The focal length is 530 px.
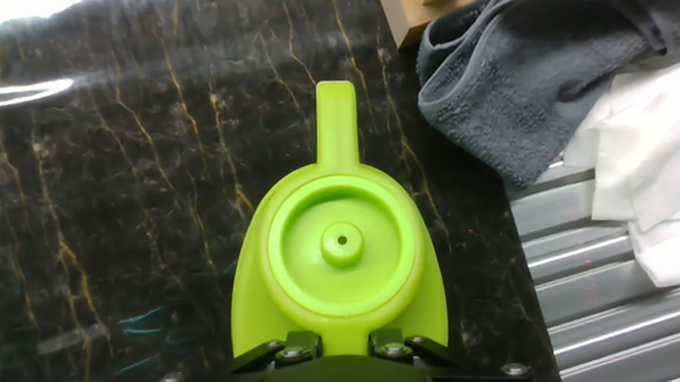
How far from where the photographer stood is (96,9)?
1.440 feet

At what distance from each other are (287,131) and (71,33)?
191 mm

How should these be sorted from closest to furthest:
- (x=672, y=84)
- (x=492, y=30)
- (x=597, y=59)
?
(x=492, y=30) < (x=597, y=59) < (x=672, y=84)

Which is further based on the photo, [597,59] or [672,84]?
[672,84]

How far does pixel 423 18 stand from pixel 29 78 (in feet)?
1.04

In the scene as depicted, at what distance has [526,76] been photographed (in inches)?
16.34

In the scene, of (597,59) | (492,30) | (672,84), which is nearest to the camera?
(492,30)

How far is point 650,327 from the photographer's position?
46.4 centimetres

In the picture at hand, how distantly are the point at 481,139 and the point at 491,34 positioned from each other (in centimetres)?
7.8

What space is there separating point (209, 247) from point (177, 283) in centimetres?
3.9

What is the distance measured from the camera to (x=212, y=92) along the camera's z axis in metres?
0.44

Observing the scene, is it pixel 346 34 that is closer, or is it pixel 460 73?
pixel 460 73

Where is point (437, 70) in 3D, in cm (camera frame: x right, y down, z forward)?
(7.3, -9.0, 39.3)

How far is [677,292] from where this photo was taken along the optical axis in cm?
46.5

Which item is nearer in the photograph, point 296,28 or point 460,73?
point 460,73

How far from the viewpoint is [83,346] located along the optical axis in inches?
17.09

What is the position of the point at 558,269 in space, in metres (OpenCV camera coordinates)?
(0.191, 0.069, 0.458)

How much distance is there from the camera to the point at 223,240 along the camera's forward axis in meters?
0.44

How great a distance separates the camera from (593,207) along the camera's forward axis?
45.9 centimetres

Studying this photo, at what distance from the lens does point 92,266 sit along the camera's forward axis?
43.5cm

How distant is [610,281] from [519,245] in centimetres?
8.9

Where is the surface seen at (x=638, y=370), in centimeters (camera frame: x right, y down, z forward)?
(26.5, 16.0, 46.3)

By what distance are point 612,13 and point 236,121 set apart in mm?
313
